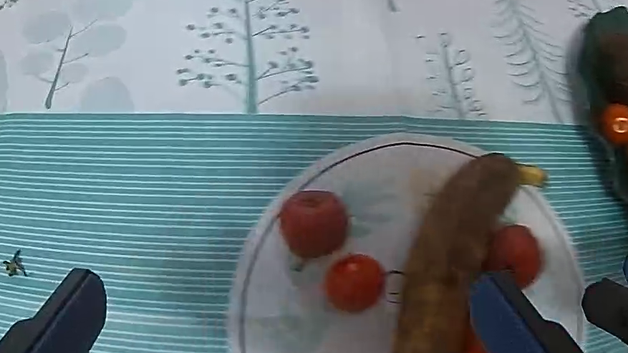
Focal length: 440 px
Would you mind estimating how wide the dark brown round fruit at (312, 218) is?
0.031m

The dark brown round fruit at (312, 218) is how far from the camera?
0.194m

